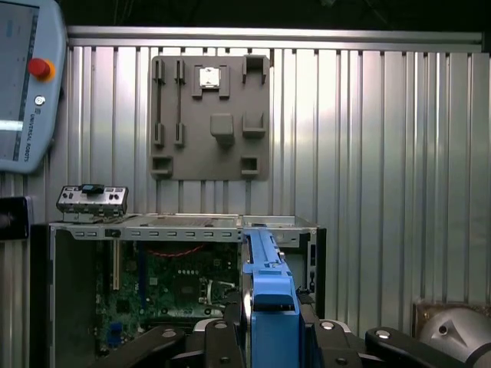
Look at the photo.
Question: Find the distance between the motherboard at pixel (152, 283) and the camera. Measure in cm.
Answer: 51.9

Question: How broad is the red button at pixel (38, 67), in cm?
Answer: 3.1

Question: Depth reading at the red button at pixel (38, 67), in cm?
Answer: 48.0

